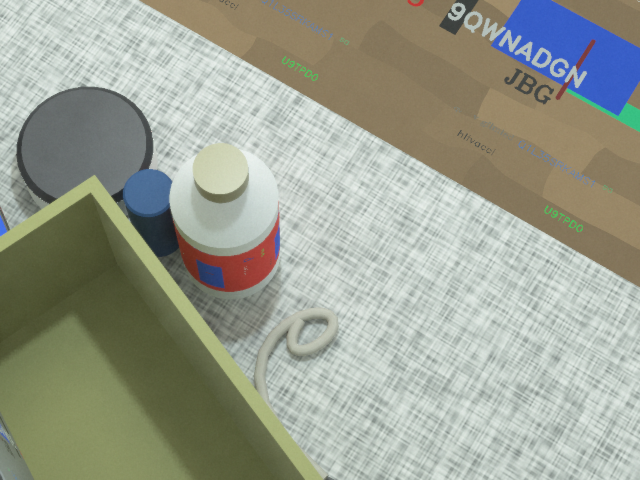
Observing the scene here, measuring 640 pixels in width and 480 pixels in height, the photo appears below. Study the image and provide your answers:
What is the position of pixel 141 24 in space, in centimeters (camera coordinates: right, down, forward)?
(-11.9, -14.4, 92.0)

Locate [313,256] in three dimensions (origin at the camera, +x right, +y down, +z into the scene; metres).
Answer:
(-0.004, 0.010, 0.864)

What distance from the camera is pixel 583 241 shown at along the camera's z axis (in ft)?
5.45

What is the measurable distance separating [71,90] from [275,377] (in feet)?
0.73

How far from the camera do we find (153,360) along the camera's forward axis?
83.6cm

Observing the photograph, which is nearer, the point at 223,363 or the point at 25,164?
the point at 223,363

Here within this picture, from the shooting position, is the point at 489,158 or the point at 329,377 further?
the point at 489,158

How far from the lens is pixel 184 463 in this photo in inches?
32.05

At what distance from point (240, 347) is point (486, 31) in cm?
101.0

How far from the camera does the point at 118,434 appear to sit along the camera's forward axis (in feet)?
2.69

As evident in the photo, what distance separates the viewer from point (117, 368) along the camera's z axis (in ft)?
2.73

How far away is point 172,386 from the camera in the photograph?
32.69 inches

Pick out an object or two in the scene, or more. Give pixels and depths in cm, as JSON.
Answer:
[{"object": "can", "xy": [83, 144], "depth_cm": 85.0}]

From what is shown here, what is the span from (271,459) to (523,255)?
215mm

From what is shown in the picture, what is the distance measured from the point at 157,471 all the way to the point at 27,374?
0.10m

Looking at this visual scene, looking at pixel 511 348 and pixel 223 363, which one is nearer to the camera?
pixel 223 363

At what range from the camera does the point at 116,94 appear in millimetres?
864

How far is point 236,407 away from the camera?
766 millimetres
